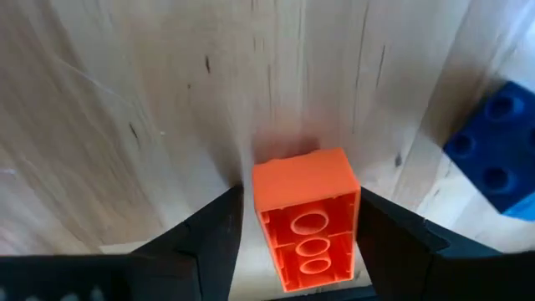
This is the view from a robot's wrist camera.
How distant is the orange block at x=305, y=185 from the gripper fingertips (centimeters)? 2.9
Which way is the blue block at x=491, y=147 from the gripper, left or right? right
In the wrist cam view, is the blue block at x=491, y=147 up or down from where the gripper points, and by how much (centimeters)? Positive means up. 2.6
